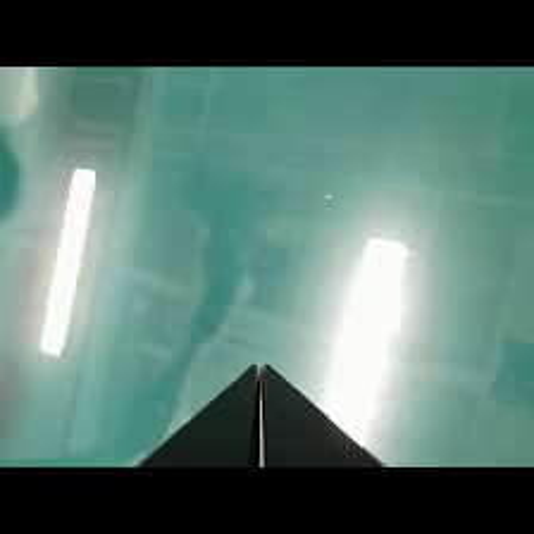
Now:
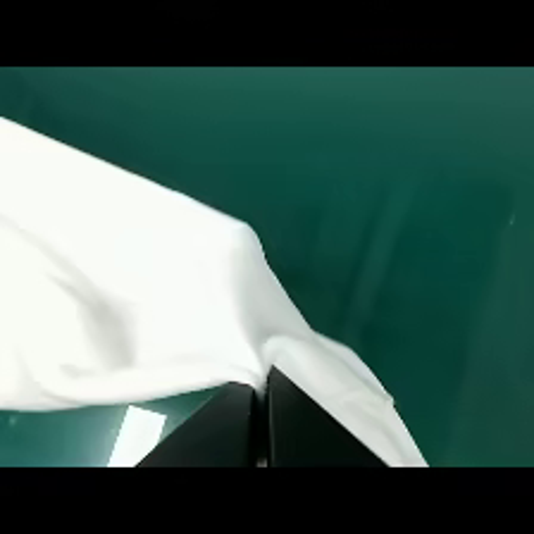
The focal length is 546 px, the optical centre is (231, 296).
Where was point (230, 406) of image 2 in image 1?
on the gripper
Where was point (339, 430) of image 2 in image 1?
on the gripper
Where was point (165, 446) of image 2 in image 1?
on the gripper
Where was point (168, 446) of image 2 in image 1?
on the gripper
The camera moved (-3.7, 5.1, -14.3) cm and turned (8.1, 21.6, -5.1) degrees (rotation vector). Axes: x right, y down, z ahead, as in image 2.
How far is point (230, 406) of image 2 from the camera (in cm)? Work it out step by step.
Same point in image 1: it moves with the camera, so can't triangulate
Depth by eye ≈ 13.3 cm
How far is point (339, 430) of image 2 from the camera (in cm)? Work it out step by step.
Same point in image 1: it moves with the camera, so can't triangulate
Depth by eye ≈ 12.1 cm
